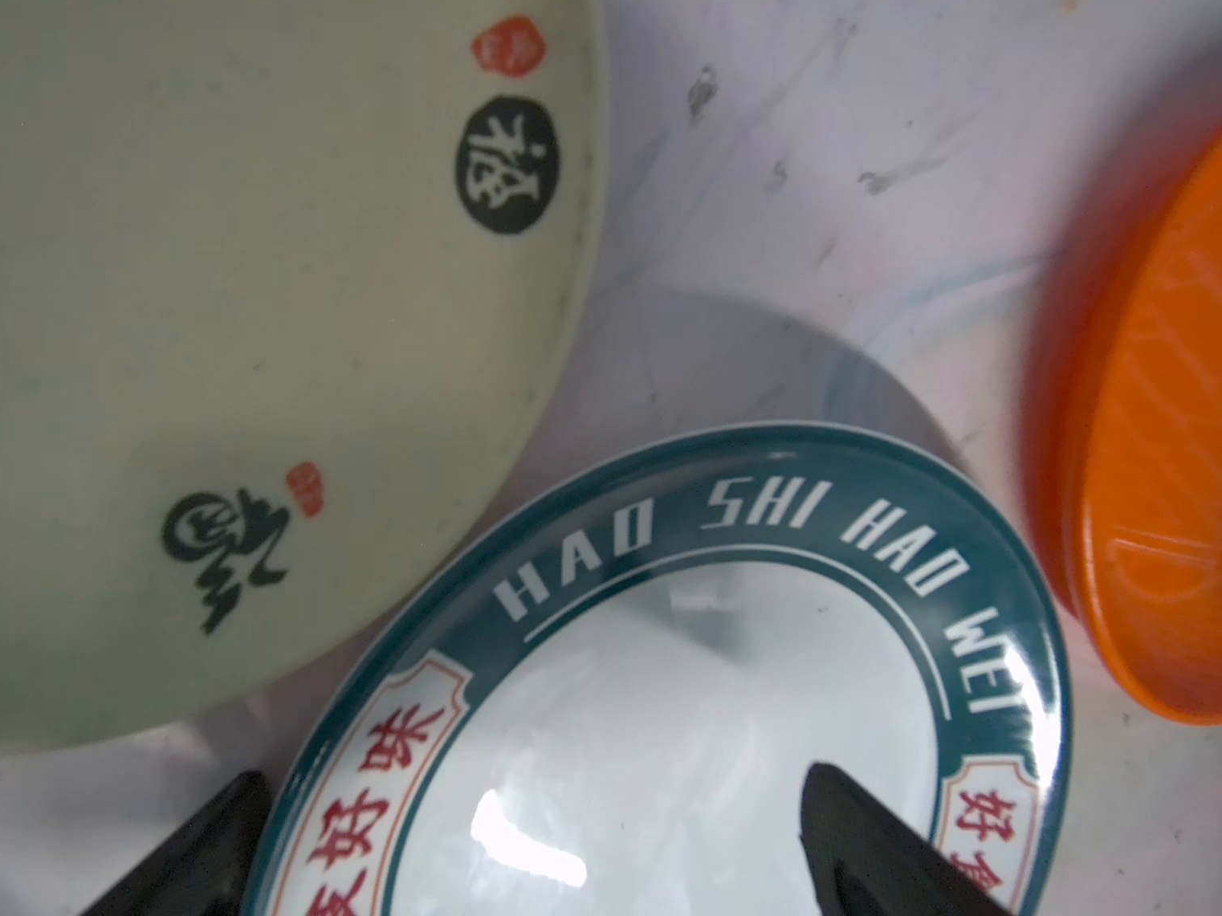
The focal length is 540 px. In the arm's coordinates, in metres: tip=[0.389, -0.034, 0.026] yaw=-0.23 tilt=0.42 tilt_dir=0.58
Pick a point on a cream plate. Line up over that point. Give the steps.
Cream plate: at (193, 211)
Going straight down, the gripper lands at: (520, 733)
Gap right in the picture ≈ -0.048 m
Gap up in the picture ≈ 0.087 m
Picture right, in the arm's axes = (cos(yaw), sin(yaw)) = (cos(-0.23), sin(-0.23)) = (0.974, -0.228)
Picture up, in the arm's axes = (-sin(yaw), cos(yaw)) = (0.228, 0.974)
Move = gap right × picture right + gap up × picture up = -0.048 × (0.974, -0.228) + 0.087 × (0.228, 0.974) = (-0.027, 0.096) m
Goal = tip + move = (0.389, -0.034) + (-0.027, 0.096) = (0.362, 0.062) m
Distance to move = √((-0.027)² + 0.096²) = 0.100 m
Already lined up (within 0.02 m)? 0.100 ≥ 0.02, so no
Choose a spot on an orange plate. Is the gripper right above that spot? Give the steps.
Orange plate: at (1178, 335)
Going straight down, the gripper lands at: (520, 733)
Gap right in the picture ≈ 0.164 m
Gap up in the picture ≈ 0.074 m
Picture right, in the arm's axes = (cos(yaw), sin(yaw)) = (cos(-0.23), sin(-0.23)) = (0.974, -0.228)
Picture up, in the arm's axes = (-sin(yaw), cos(yaw)) = (0.228, 0.974)
Move = gap right × picture right + gap up × picture up = 0.164 × (0.974, -0.228) + 0.074 × (0.228, 0.974) = (0.177, 0.035) m
Goal = tip + move = (0.389, -0.034) + (0.177, 0.035) = (0.566, 0.001) m
Distance to move = √(0.177² + 0.035²) = 0.180 m
Lined up (within 0.02 m)? 0.180 ≥ 0.02, so no
